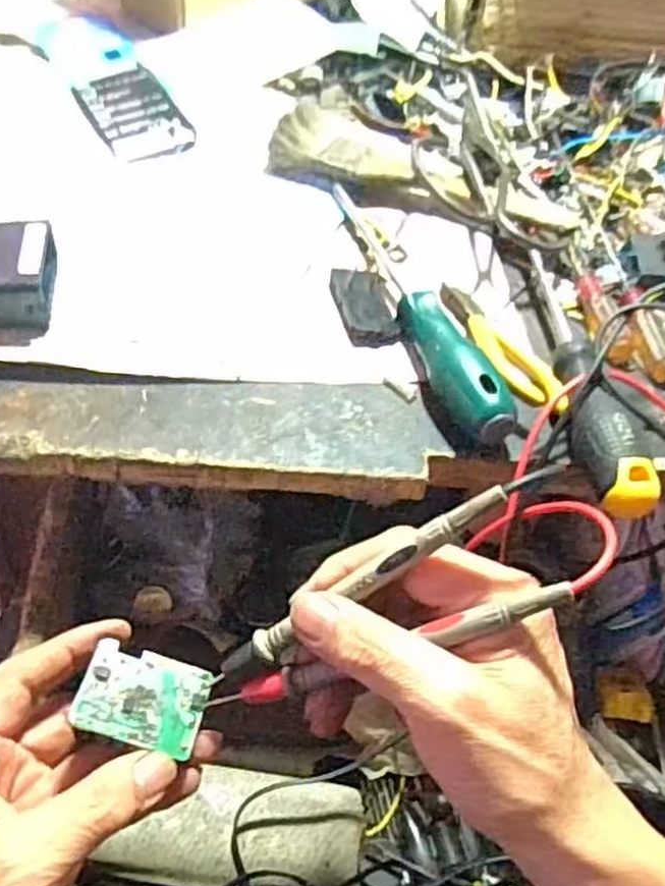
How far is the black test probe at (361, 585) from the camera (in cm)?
28.3
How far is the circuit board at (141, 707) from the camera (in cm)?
30.7
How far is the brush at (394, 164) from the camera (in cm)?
47.8
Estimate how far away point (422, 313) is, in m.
0.394
